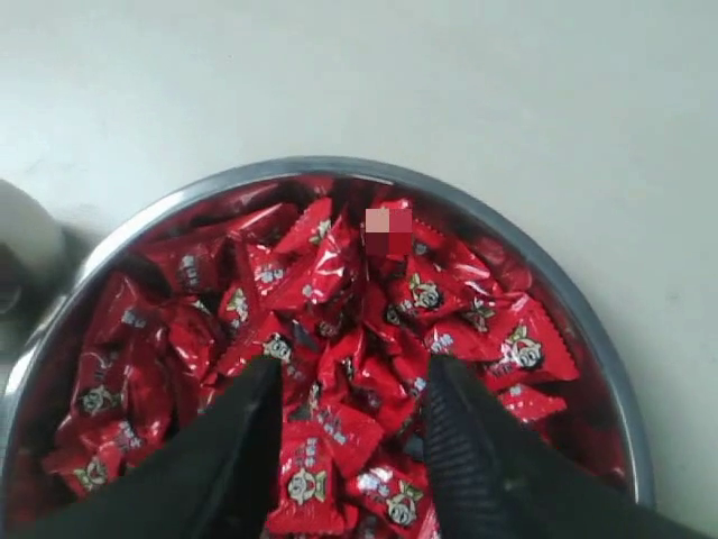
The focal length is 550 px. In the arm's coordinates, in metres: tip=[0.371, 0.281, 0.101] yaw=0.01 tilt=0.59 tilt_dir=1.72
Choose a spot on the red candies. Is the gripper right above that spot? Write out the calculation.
Red candies: at (327, 271)
Where the gripper would land: (373, 385)
Offset right in the picture ≈ -0.018 m
Offset up in the picture ≈ 0.041 m
Picture right, in the arm's axes = (cos(yaw), sin(yaw)) = (cos(0.01), sin(0.01)) = (1.000, 0.010)
Picture up, in the arm's axes = (-sin(yaw), cos(yaw)) = (-0.010, 1.000)
Move = offset right · picture right + offset up · picture up = -0.018 · (1.000, 0.010) + 0.041 · (-0.010, 1.000) = (-0.018, 0.041) m
New position = tip + move = (0.371, 0.281) + (-0.018, 0.041) = (0.353, 0.322) m
Length of the move = √((-0.018)² + 0.041²) = 0.045 m
Lined up (within 0.02 m)? 0.045 ≥ 0.02, so no
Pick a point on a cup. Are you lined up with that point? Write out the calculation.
Cup: at (20, 240)
Where the gripper would land: (373, 385)
Offset right in the picture ≈ -0.133 m
Offset up in the picture ≈ 0.052 m
Picture right, in the arm's axes = (cos(yaw), sin(yaw)) = (cos(0.01), sin(0.01)) = (1.000, 0.010)
Picture up, in the arm's axes = (-sin(yaw), cos(yaw)) = (-0.010, 1.000)
Move = offset right · picture right + offset up · picture up = -0.133 · (1.000, 0.010) + 0.052 · (-0.010, 1.000) = (-0.134, 0.051) m
New position = tip + move = (0.371, 0.281) + (-0.134, 0.051) = (0.237, 0.332) m
Length of the move = √((-0.134)² + 0.051²) = 0.143 m
Lined up (within 0.02 m)? 0.143 ≥ 0.02, so no
